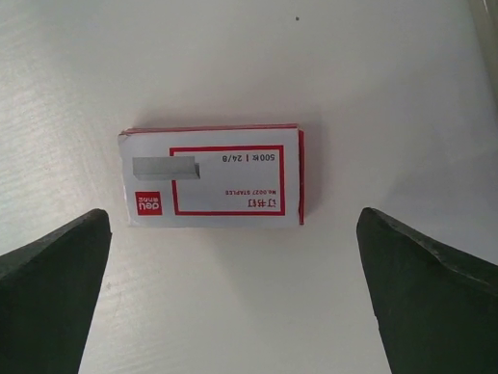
Query: depth of the small red-and-white staple box located at [212, 176]
Result: 15.6 centimetres
Query: What is the longest dimension of the small red-and-white staple box located at [212, 176]?
Result: 6.8 centimetres
Query: How wide is the small red-and-white staple box located at [212, 176] from the gripper's point of view?
Result: 3.8 centimetres
